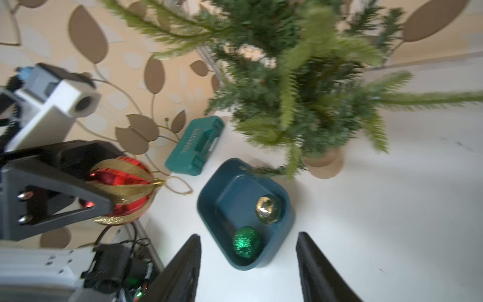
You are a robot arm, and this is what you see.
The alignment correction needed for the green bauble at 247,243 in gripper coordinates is 0.5 centimetres right and 22.1 centimetres down.
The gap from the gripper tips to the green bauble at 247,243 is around 27.3 centimetres.
